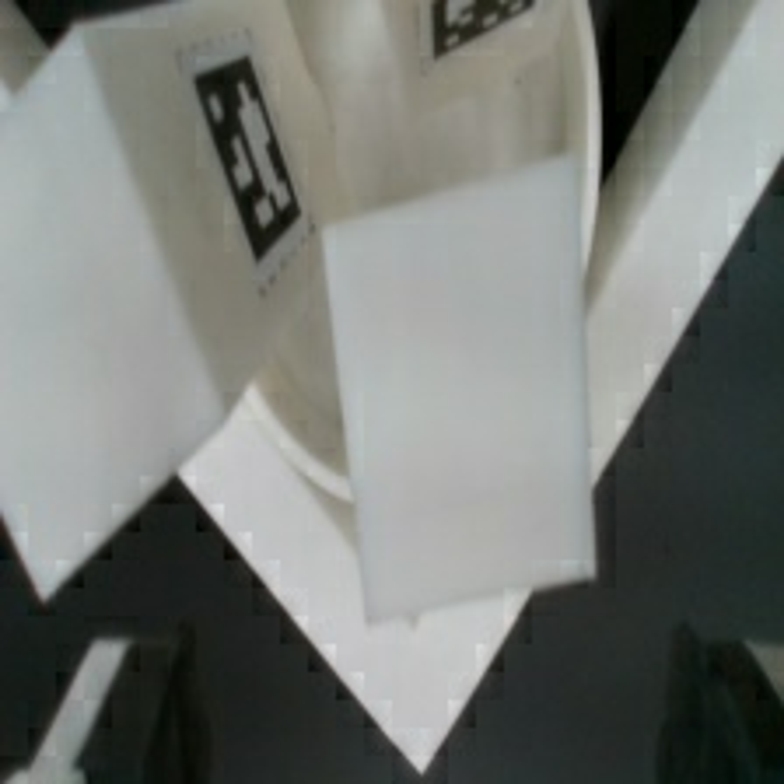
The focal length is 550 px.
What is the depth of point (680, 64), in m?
0.148
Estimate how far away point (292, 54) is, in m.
0.129
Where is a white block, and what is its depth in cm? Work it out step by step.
Pixel: (460, 313)
Opposite edges: (345, 402), (581, 376)
Size in the image = sqrt((581 - 345)**2 + (402 - 376)**2) = 237 px
Physical size ~ 3.4 cm
Depth = focal length * physical size / size in the image = 550 * 3.4 / 237 = 7.9 cm
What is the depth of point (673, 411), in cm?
17.7
